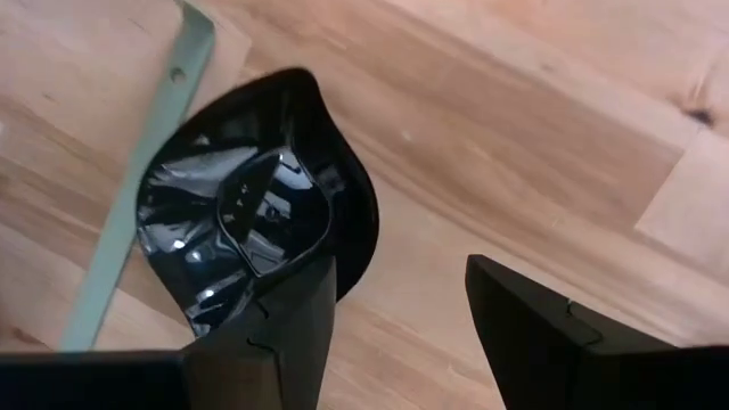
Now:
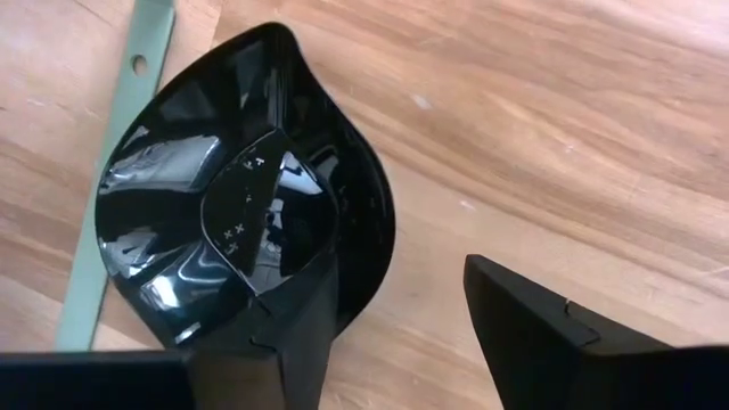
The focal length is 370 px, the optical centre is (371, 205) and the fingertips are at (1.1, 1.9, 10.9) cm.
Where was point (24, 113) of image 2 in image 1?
[70, 103]
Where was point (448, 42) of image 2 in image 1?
[432, 92]
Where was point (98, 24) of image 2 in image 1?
[145, 36]
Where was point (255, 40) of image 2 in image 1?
[284, 79]
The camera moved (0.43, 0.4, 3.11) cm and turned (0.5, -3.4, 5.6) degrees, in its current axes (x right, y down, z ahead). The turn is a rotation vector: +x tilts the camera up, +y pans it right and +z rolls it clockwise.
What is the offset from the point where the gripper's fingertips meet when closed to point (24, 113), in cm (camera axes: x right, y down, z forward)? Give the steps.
In image 1: (70, 103)
Lens distortion: small
Corrected for the turn = (70, 103) rotated by (-0.5, 3.4, -5.6) degrees = (98, 138)
Disparity in x = 98 − 24 = 74 px
Pixels from centre = 98 − 371 = -273 px
Depth = (focal length × move right − pixels from centre × move ahead) ÷ disparity = (370 × 0.43 − (-273) × 3.11) ÷ 74 = (159.1 − (-849.03)) ÷ 74 = 1008.13 ÷ 74 = 13.6 cm
Right of the camera ≈ -13.0 cm
Down from the camera ≈ -3.4 cm
From the fingertips = (right, down, depth) − fingertips = (-13.0, -3.4, 13.6) − (1.1, 1.9, 10.9) = (-14.1, -5.3, 2.7) cm
Would closing now pinch that exact spot? no
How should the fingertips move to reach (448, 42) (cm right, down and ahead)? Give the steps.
In image 1: (432, 92)
Lens distortion: small
Corrected for the turn = (432, 92) rotated by (-0.5, 3.4, -5.6) degrees = (443, 88)
Disparity in y = 88 − 42 = 46 px
Pixels from centre = 88 − 205 = -117 px
Depth = (focal length × move down − pixels from centre × move ahead) ÷ disparity = (370 × 0.4 − (-117) × 3.11) ÷ 46 = (148 − (-363.87)) ÷ 46 = 511.87 ÷ 46 = 11.1 cm
Right of the camera = (x − centre x) × depth ÷ focal length = (448 − 371) × 11.1 ÷ 370 = 2.3 cm
Down from the camera = (y − centre y) × depth ÷ focal length = (42 − 205) × 11.1 ÷ 370 = -4.9 cm
From the fingertips = (right, down, depth) − fingertips = (2.3, -4.9, 11.1) − (1.1, 1.9, 10.9) = (1.2, -6.8, 0.2) cm
Would closing now pinch that exact spot? no
